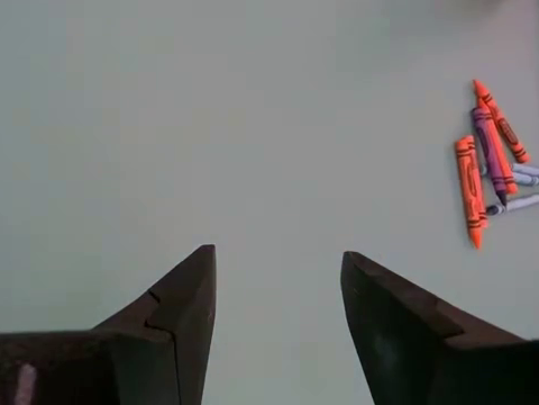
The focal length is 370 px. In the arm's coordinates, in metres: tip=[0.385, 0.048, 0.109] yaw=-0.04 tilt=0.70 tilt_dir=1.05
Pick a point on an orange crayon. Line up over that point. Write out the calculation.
Orange crayon: pixel (517, 146)
Where the gripper would land: (197, 280)
Offset right in the image ~ 0.296 m
Offset up in the image ~ 0.128 m
Image right, in the arm's axes = (cos(yaw), sin(yaw)) = (cos(-0.04), sin(-0.04)) = (0.999, -0.040)
Image up, in the arm's axes = (-sin(yaw), cos(yaw)) = (0.040, 0.999)
Move = offset right * image right + offset up * image up = 0.296 * (0.999, -0.040) + 0.128 * (0.040, 0.999) = (0.301, 0.116) m
Target = tip + move = (0.385, 0.048) + (0.301, 0.116) = (0.686, 0.164) m
Length of the move = sqrt(0.301**2 + 0.116**2) = 0.323 m
Lined up to begin with (within 0.02 m)? 0.323 >= 0.02, so no
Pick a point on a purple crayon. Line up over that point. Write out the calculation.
Purple crayon: pixel (478, 113)
Where the gripper would land: (197, 280)
Offset right in the image ~ 0.247 m
Offset up in the image ~ 0.151 m
Image right, in the arm's axes = (cos(yaw), sin(yaw)) = (cos(-0.04), sin(-0.04)) = (0.999, -0.040)
Image up, in the arm's axes = (-sin(yaw), cos(yaw)) = (0.040, 0.999)
Move = offset right * image right + offset up * image up = 0.247 * (0.999, -0.040) + 0.151 * (0.040, 0.999) = (0.253, 0.141) m
Target = tip + move = (0.385, 0.048) + (0.253, 0.141) = (0.638, 0.189) m
Length of the move = sqrt(0.253**2 + 0.141**2) = 0.290 m
Lined up to begin with (within 0.02 m)? 0.290 >= 0.02, so no
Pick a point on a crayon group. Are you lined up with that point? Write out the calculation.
Crayon group: pixel (509, 174)
Where the gripper would land: (197, 280)
Offset right in the image ~ 0.263 m
Offset up in the image ~ 0.093 m
Image right, in the arm's axes = (cos(yaw), sin(yaw)) = (cos(-0.04), sin(-0.04)) = (0.999, -0.040)
Image up, in the arm's axes = (-sin(yaw), cos(yaw)) = (0.040, 0.999)
Move = offset right * image right + offset up * image up = 0.263 * (0.999, -0.040) + 0.093 * (0.040, 0.999) = (0.266, 0.082) m
Target = tip + move = (0.385, 0.048) + (0.266, 0.082) = (0.651, 0.130) m
Length of the move = sqrt(0.266**2 + 0.082**2) = 0.278 m
Lined up (within 0.02 m)? 0.278 >= 0.02, so no
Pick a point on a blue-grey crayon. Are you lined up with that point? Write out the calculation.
Blue-grey crayon: pixel (527, 201)
Where the gripper would land: (197, 280)
Offset right in the image ~ 0.303 m
Offset up in the image ~ 0.076 m
Image right, in the arm's axes = (cos(yaw), sin(yaw)) = (cos(-0.04), sin(-0.04)) = (0.999, -0.040)
Image up, in the arm's axes = (-sin(yaw), cos(yaw)) = (0.040, 0.999)
Move = offset right * image right + offset up * image up = 0.303 * (0.999, -0.040) + 0.076 * (0.040, 0.999) = (0.306, 0.064) m
Target = tip + move = (0.385, 0.048) + (0.306, 0.064) = (0.691, 0.112) m
Length of the move = sqrt(0.306**2 + 0.064**2) = 0.313 m
Lined up (within 0.02 m)? 0.313 >= 0.02, so no
